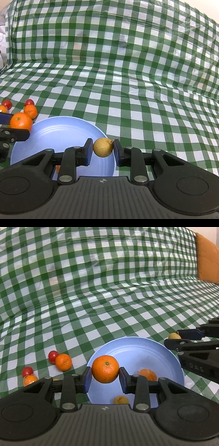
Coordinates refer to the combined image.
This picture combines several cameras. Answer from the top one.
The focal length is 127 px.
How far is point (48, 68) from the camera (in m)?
0.478
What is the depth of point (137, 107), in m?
0.369
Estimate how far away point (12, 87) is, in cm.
36.2
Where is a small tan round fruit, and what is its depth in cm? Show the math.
Position in the image: (103, 147)
Edges: (103, 137), (103, 157)
Apparent size = 157 - 137 = 20 px
True size ≈ 2.3 cm
Distance = focal length * true size / apparent size = 127 * 2.3 / 20 = 14.6 cm
